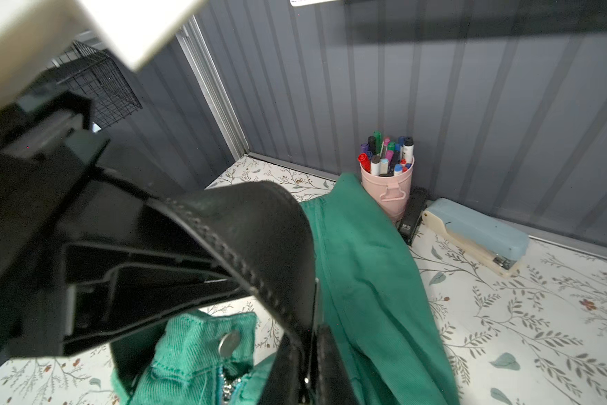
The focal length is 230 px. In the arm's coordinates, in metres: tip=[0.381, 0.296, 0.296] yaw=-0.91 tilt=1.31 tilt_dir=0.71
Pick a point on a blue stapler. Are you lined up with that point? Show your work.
Blue stapler: at (485, 237)
Going straight down, the gripper lands at: (311, 337)
Offset right in the picture ≈ 0.224 m
Offset up in the picture ≈ 0.194 m
Picture right, in the arm's axes = (cos(yaw), sin(yaw)) = (cos(-0.91), sin(-0.91)) = (0.614, -0.790)
Picture up, in the arm's axes = (-sin(yaw), cos(yaw)) = (0.790, 0.614)
Move = offset right × picture right + offset up × picture up = 0.224 × (0.614, -0.790) + 0.194 × (0.790, 0.614) = (0.291, -0.058) m
New position = tip + move = (0.381, 0.296) + (0.291, -0.058) = (0.672, 0.238) m
Distance to move = √(0.291² + (-0.058)²) = 0.297 m
Lined up (within 0.02 m)? 0.297 ≥ 0.02, so no
